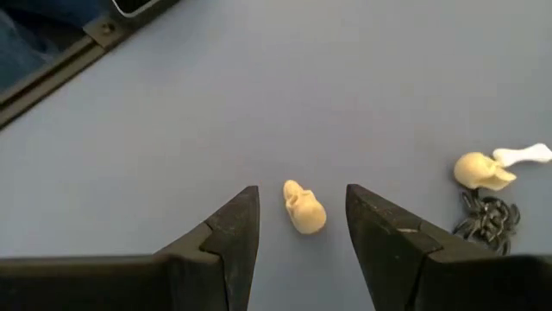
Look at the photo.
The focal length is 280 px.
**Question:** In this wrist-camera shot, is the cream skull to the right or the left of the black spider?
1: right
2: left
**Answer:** 2

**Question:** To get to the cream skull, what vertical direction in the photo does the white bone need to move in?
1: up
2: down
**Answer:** 2

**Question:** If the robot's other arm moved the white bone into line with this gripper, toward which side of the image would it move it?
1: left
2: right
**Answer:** 1

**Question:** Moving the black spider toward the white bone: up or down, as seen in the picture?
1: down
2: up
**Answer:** 2

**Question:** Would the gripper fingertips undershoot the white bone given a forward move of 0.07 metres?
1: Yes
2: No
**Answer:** 2

